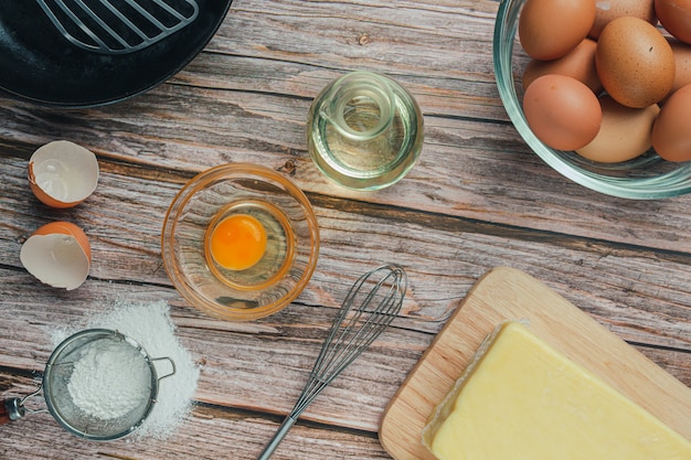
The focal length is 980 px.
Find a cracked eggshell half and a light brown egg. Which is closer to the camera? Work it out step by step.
Cracked eggshell half: pixel (57, 255), depth ~ 64.8 cm
Light brown egg: pixel (635, 62), depth ~ 57.3 cm
Comparison: 57.3 < 64.8
Closer: light brown egg
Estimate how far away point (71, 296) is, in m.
0.664
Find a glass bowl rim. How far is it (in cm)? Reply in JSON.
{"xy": [171, 239], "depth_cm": 64.1}
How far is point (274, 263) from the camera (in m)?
0.659
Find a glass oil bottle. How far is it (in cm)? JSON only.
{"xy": [364, 131], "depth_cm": 62.7}
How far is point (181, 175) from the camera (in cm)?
66.6
